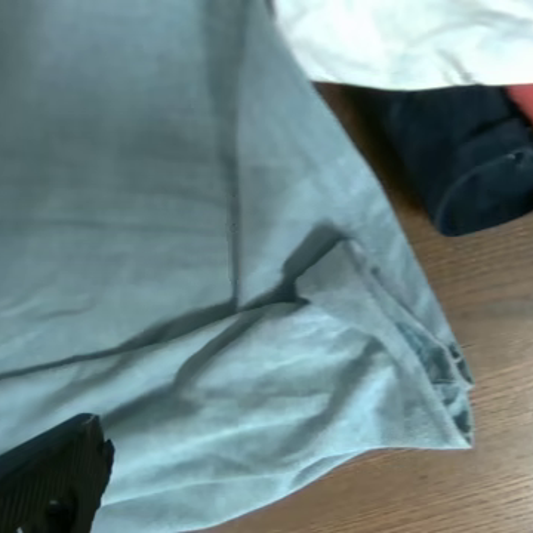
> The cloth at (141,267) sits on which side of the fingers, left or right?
I'd say left.
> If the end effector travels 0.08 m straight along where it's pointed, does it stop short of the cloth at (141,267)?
yes
